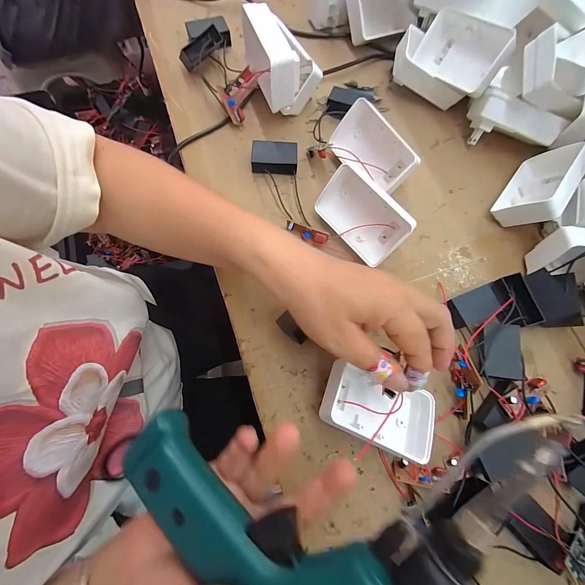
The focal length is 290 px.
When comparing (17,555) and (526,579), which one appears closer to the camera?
(17,555)

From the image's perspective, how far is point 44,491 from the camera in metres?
0.187

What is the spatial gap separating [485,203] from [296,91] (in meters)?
0.243

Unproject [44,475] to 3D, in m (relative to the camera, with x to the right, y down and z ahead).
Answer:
(-0.161, 0.119, 0.187)

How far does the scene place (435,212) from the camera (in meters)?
0.314

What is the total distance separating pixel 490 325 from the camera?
0.263 m

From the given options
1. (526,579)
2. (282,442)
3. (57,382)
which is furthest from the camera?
(526,579)

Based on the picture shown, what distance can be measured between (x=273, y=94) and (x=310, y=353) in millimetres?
263

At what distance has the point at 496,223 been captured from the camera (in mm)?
311

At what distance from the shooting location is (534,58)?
0.904 ft

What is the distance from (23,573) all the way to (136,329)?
0.167 metres

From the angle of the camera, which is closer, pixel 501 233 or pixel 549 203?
pixel 549 203

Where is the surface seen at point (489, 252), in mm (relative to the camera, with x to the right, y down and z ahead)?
(210, -42, 303)

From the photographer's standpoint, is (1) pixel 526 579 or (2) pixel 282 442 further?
(1) pixel 526 579

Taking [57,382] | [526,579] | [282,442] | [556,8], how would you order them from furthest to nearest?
[556,8], [526,579], [57,382], [282,442]

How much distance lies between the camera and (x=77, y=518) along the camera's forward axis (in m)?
0.221

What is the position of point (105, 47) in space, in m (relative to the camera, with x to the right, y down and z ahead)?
(-0.479, -0.631, 0.754)

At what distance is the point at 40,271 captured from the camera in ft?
0.606

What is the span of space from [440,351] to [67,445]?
26.9cm

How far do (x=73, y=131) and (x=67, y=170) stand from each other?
0.031 m

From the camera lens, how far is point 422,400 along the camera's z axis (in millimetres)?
253

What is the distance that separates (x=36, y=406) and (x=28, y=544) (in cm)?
8.9

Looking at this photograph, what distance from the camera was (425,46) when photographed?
0.331 metres
